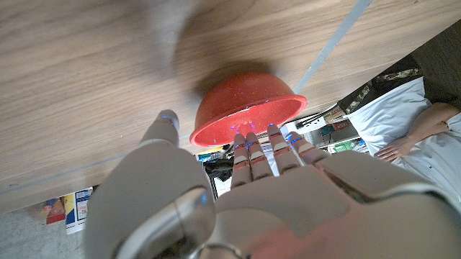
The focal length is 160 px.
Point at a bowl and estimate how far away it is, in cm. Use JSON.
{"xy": [245, 104], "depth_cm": 15.0}
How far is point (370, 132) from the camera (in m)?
1.16
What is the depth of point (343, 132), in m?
1.96
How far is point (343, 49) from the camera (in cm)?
21.3
